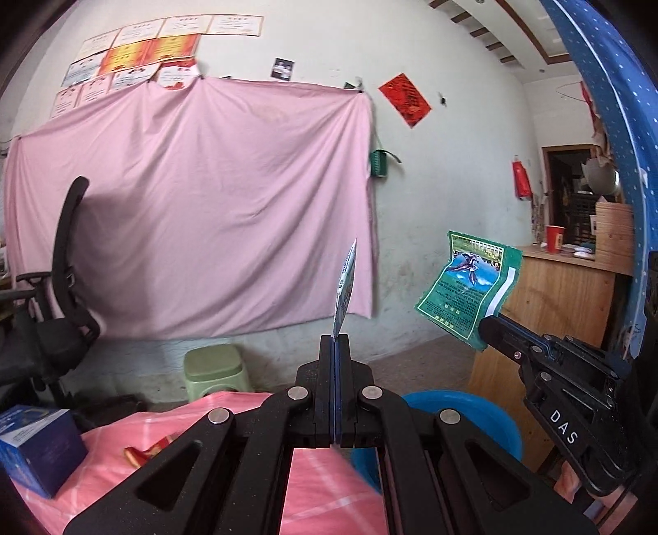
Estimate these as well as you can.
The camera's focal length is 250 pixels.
From the camera's viewpoint, is the green packet at pixel (465,288) closer in than the point at (270,323)? True or false?
Answer: True
From the camera's viewpoint, is the point at (256,295) closer in than the point at (323,382)? True or false?
Answer: False
From the camera's viewpoint, is the point at (514,280) closer in than the point at (398,371)? True or false?
Answer: True
From the camera's viewpoint, is the point at (406,386) closer in than the point at (439,189)? True or false?
Answer: True
How far is the green packet at pixel (465,288) away from the point at (256,295)?
Answer: 92.0cm
Give the 3D distance separating the point at (323,382) and the point at (514,280).
Answer: 14.0cm
